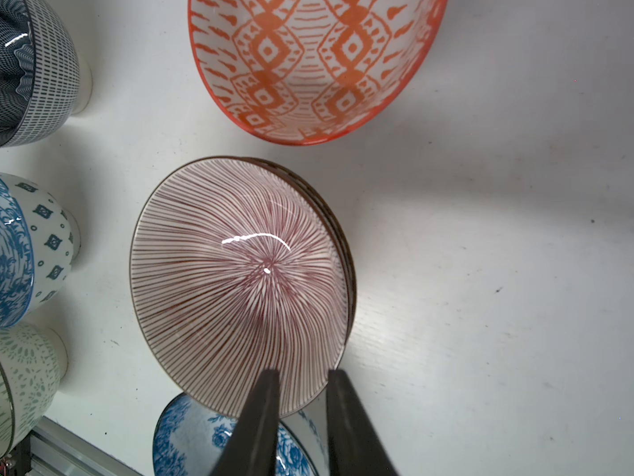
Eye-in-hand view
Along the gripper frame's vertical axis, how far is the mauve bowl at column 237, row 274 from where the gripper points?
You'd move 0.024 meters down.
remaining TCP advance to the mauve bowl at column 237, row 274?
0.086 meters forward.
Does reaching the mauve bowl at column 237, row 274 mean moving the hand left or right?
My answer: left.
